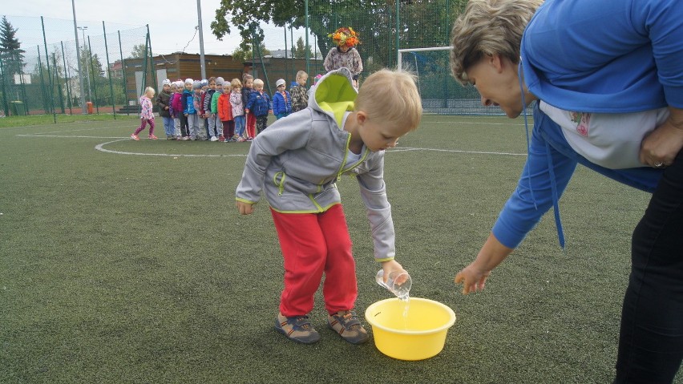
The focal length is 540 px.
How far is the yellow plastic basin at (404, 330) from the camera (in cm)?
233.2
